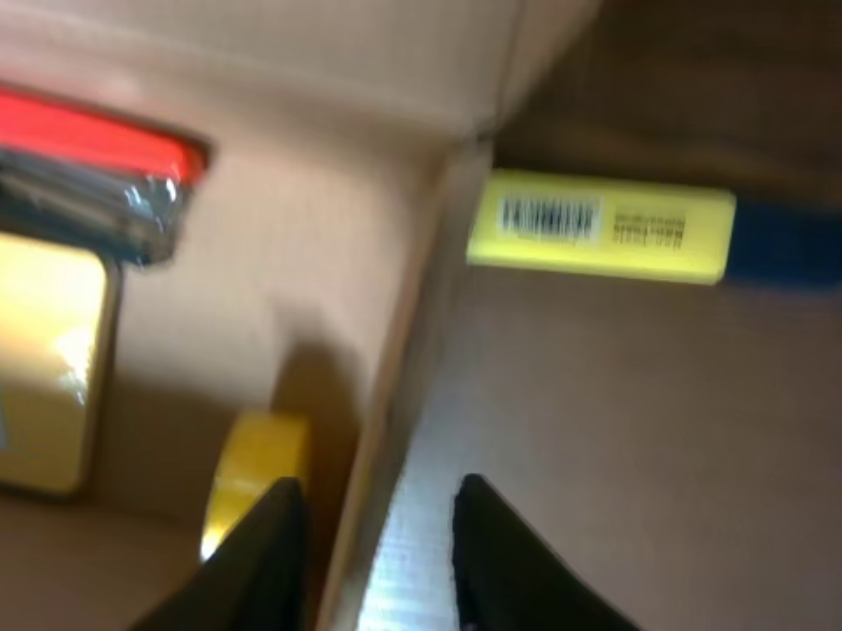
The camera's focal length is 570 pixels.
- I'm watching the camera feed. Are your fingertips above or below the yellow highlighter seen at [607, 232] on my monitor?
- below
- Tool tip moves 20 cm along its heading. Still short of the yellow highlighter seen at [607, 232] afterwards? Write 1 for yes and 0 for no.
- 0
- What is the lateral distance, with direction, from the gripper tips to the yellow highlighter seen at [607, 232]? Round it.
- right: 7 cm
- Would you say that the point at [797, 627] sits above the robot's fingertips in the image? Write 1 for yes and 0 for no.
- 0
